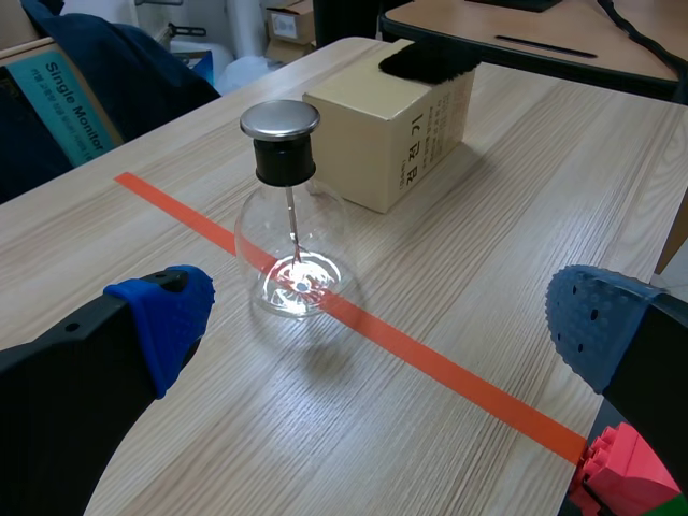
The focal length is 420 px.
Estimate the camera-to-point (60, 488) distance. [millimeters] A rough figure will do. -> about 68 mm
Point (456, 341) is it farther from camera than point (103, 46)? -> nope
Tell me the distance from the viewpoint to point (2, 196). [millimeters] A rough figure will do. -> about 497 mm
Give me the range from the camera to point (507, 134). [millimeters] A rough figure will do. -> about 521 mm
